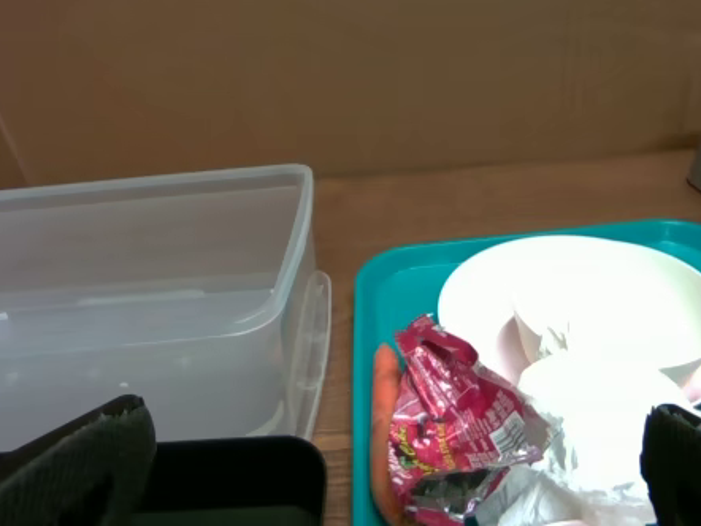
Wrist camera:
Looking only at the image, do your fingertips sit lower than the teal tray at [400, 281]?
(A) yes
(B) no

A

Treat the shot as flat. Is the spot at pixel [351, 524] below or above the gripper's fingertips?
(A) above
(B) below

B

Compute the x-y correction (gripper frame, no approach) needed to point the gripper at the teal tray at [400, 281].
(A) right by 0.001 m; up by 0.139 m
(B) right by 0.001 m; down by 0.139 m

B

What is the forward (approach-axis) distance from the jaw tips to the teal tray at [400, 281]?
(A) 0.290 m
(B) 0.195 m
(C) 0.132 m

A

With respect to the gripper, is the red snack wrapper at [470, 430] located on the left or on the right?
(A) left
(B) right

B

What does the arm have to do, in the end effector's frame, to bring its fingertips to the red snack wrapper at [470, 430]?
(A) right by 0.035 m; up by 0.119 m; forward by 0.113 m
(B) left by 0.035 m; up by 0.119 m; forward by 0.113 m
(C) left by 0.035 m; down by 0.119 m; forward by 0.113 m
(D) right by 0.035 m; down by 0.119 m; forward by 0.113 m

D

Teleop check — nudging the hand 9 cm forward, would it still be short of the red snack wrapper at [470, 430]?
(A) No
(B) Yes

B

